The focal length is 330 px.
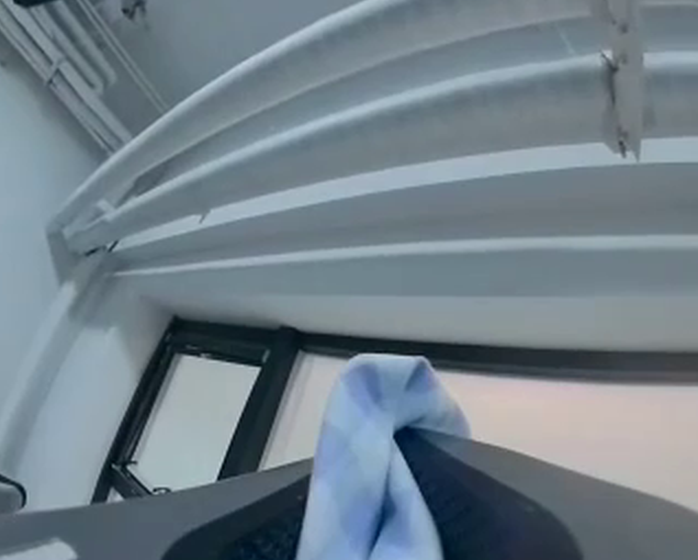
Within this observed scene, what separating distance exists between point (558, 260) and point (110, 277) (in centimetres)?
252.6

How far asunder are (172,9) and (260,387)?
84.01 inches

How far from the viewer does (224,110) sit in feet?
2.381

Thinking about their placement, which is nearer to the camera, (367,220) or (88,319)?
(367,220)

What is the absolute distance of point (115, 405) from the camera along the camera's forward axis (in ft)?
4.971

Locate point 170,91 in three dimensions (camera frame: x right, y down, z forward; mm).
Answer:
(-1281, -1327, 2062)

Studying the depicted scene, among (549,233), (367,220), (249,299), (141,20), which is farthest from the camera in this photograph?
(141,20)

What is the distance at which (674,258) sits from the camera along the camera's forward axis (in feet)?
1.599

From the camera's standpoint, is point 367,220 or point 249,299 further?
point 249,299

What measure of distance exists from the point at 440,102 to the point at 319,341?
2.959ft

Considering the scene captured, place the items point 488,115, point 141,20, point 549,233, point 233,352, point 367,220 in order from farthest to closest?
1. point 141,20
2. point 233,352
3. point 367,220
4. point 549,233
5. point 488,115

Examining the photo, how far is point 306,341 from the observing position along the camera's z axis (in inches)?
49.31

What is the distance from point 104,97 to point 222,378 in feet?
6.600

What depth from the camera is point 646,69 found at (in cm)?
35.3

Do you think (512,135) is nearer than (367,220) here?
Yes

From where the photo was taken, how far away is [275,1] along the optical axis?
1.405 meters

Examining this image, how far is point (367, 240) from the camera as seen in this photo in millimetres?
965

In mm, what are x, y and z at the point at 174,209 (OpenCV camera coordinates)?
(-648, -260, 1165)

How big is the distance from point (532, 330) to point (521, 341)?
0.078m

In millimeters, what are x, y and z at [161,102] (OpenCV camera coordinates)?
(-1380, -1286, 2128)

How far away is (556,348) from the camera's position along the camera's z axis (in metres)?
0.763

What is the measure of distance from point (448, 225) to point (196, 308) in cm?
120.3

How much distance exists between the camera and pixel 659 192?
0.524 metres
